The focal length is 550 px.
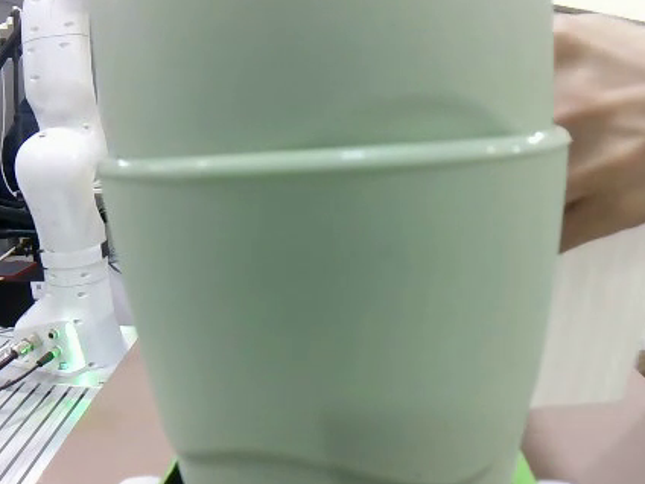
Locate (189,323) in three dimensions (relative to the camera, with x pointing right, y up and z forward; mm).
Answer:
(-18, -11, 72)

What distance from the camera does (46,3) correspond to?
67.0 centimetres

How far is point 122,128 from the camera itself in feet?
0.230

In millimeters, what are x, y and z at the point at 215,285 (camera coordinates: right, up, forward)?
(-14, -5, 68)

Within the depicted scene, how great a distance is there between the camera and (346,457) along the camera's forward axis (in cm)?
7.5

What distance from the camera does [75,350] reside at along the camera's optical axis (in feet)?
2.651

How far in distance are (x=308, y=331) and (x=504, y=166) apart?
0.032m

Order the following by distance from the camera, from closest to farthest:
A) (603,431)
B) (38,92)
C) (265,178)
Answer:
(265,178) → (603,431) → (38,92)

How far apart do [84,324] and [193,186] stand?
85.3cm

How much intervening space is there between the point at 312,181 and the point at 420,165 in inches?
0.49

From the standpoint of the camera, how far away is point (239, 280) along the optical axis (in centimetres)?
6.7

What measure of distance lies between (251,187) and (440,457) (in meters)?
0.049

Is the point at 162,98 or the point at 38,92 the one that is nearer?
the point at 162,98

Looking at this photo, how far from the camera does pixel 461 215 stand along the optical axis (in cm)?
6.4

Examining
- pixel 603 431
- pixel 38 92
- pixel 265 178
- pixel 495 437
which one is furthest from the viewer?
pixel 38 92

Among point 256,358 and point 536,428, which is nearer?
point 256,358

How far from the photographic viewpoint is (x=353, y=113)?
0.202ft

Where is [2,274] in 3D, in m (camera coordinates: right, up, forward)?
(-1.445, -0.141, 2.165)

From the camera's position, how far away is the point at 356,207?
2.43 inches

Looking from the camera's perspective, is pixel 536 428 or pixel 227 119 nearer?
pixel 227 119

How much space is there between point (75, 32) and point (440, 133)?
79.7 centimetres

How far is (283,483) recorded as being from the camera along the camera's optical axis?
7.8 cm
